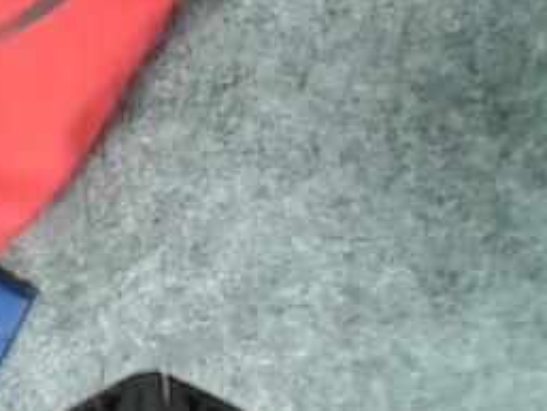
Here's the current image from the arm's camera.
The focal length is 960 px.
Can you tell how far the surface at (x=526, y=171) is from the camera, in mm? Approx. 204 mm
Between the surface at (x=156, y=190) and the surface at (x=124, y=45), what's the distance, in mm? Approx. 54 mm
How far from the camera would you say the surface at (x=124, y=45) is, in mm? Approx. 167 mm
